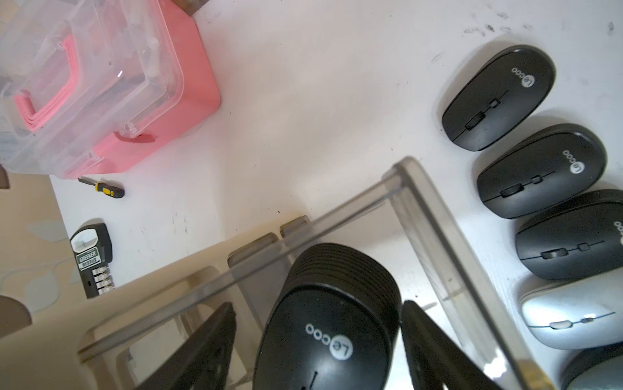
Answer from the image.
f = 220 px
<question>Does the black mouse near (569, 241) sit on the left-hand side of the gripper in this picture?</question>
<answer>no</answer>
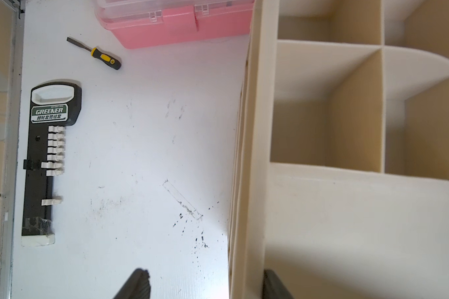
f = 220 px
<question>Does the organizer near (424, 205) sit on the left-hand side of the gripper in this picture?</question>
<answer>no</answer>
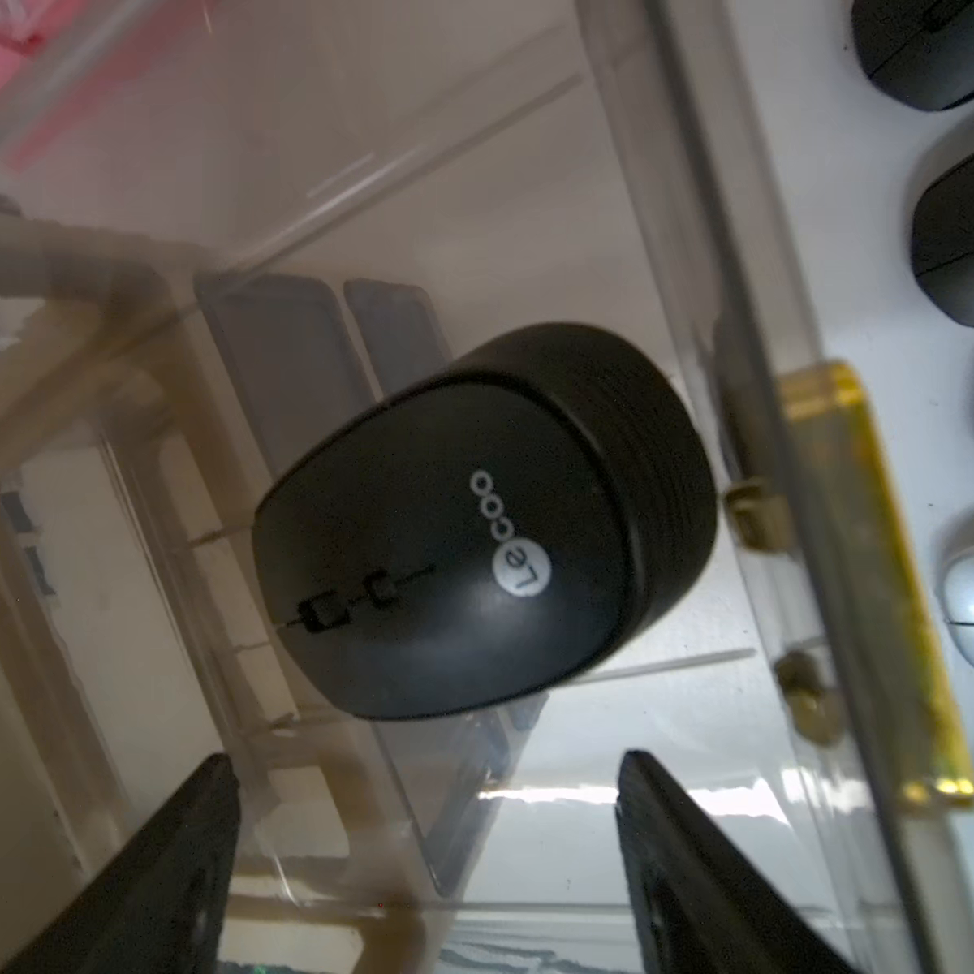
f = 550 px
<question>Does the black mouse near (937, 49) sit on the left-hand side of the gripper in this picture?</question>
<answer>no</answer>
